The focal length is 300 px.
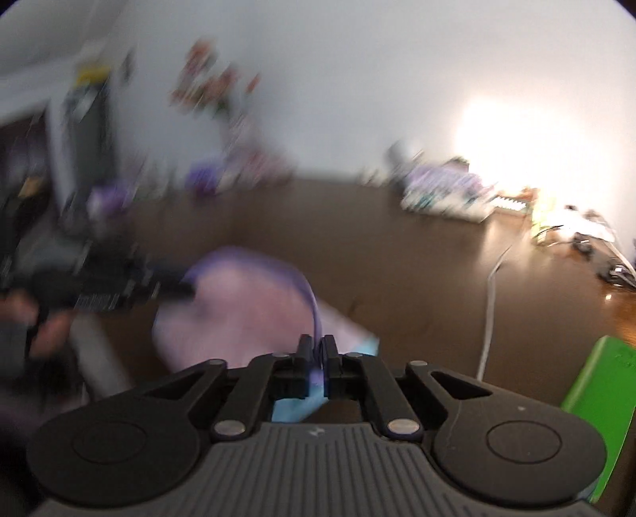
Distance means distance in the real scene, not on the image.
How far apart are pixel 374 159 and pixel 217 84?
64.5 centimetres

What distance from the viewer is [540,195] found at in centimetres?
49.7

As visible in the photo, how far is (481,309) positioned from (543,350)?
0.082 meters

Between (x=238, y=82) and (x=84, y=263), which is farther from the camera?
(x=238, y=82)

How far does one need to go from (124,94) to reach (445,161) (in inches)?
106.13

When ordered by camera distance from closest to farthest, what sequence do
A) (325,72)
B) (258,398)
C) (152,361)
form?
(258,398) → (152,361) → (325,72)

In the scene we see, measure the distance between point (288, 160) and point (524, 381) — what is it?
908mm

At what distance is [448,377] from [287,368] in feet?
0.178

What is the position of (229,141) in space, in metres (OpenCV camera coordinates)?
(-0.357, -0.509, 1.064)

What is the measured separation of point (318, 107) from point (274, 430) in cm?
101.1

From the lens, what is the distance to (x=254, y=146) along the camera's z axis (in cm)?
105.7

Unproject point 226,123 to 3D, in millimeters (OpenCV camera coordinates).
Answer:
(-366, -574, 1032)

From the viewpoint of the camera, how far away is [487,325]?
0.817 feet

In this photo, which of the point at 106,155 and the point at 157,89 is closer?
the point at 157,89

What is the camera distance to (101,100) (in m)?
2.203

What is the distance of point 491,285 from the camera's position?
1.016ft

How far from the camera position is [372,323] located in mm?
265

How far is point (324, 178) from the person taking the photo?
0.892 metres

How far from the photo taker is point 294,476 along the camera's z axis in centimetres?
4.0

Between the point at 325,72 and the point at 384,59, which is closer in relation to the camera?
the point at 384,59

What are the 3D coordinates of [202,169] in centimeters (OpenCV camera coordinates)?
(-37.7, -32.5, 86.9)

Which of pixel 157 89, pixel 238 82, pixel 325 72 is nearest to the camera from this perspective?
pixel 325 72

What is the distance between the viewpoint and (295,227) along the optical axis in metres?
0.506
